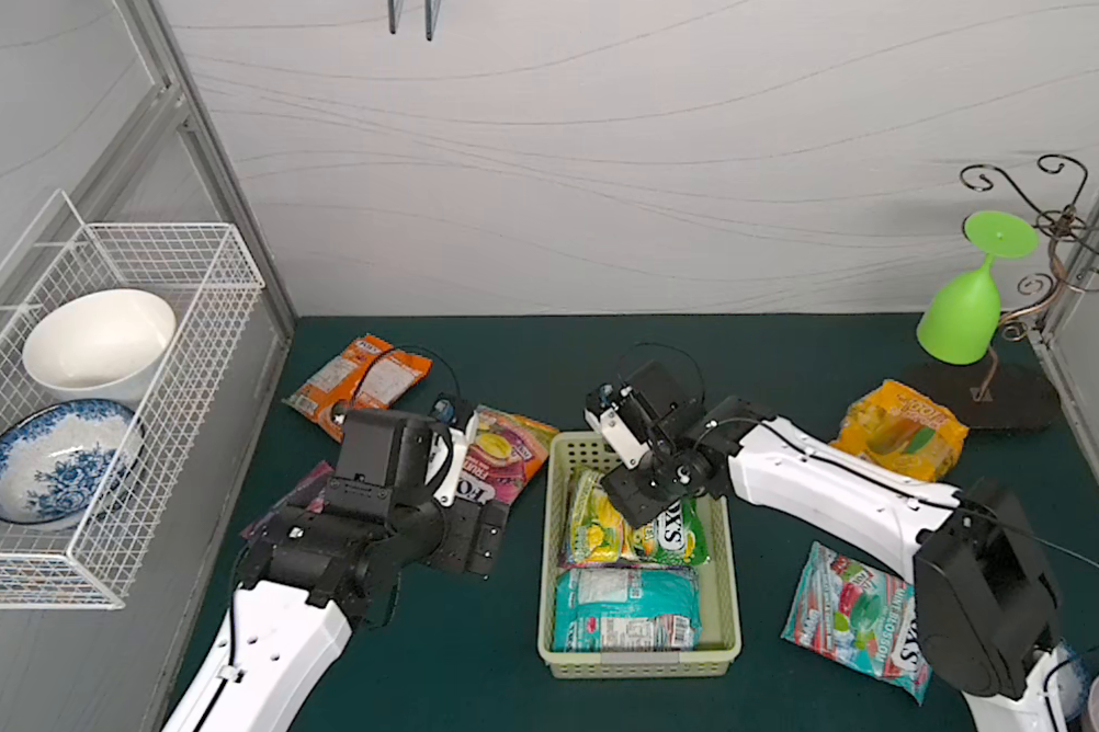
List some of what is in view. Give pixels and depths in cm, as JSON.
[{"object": "teal candy bag", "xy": [593, 607], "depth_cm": 90.6}, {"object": "bronze wire glass stand", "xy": [985, 393], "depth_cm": 113.4}, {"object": "green plastic wine glass", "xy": [960, 323], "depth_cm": 92.6}]
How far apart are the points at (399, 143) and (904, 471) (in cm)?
77.0
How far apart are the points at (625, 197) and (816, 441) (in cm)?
58.4
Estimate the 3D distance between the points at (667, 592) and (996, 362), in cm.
54.4
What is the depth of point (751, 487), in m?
0.662
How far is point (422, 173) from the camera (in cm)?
107.5
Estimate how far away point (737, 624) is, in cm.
84.5
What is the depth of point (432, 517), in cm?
66.1
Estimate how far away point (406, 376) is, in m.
1.157
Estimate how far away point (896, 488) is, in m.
0.582
